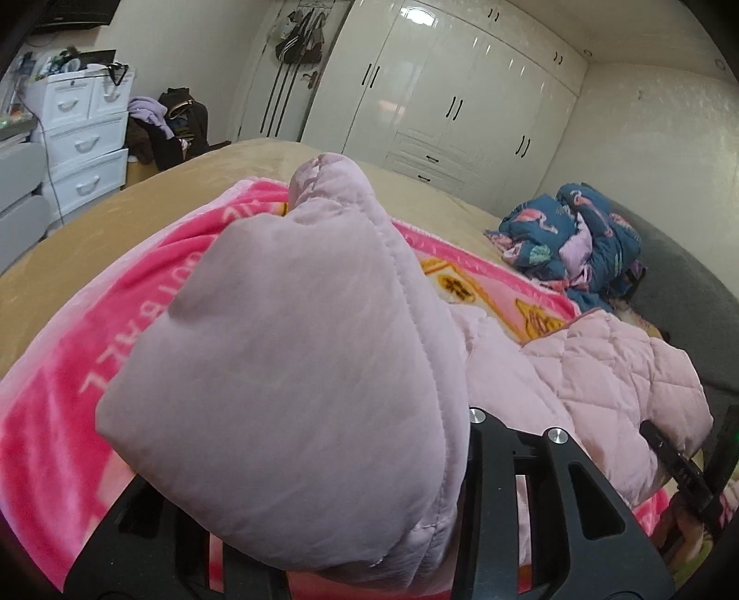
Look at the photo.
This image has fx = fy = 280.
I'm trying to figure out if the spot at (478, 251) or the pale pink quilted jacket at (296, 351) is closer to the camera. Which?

The pale pink quilted jacket at (296, 351).

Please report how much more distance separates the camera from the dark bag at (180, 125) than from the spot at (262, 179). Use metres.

0.64 m.

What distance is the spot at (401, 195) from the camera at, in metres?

1.15 m.

